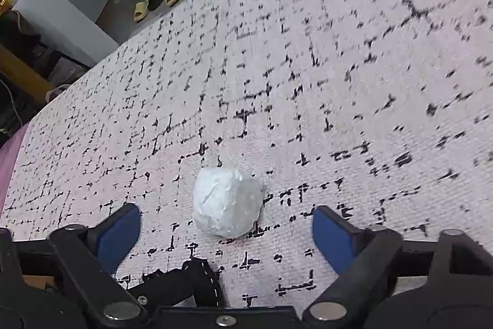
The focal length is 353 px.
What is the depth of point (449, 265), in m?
0.07
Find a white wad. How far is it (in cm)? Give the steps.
Position in the image: (226, 202)
Edge pixels: (221, 239), (232, 167)
Span in the image = √((232 − 221)² + (239 − 167)²) = 73 px
Actual span ≈ 4.4 cm
Distance from the camera = focal length × actual span / span in the image = 353 × 4.4 / 73 = 21.3 cm
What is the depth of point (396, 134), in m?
0.18
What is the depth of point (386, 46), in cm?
21.8
